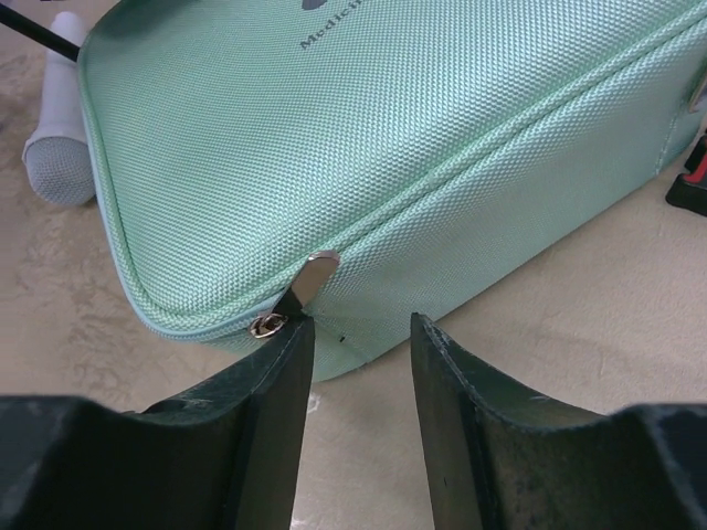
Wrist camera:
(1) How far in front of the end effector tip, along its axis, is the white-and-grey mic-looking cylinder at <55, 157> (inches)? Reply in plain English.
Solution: The forward offset of the white-and-grey mic-looking cylinder at <55, 157> from the gripper's fingertips along the approach axis is 6.4 in.
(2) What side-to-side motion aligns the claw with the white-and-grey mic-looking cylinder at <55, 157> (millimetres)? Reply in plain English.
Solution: Compared with the fingertips, the white-and-grey mic-looking cylinder at <55, 157> sits off to the side by 206 mm left.
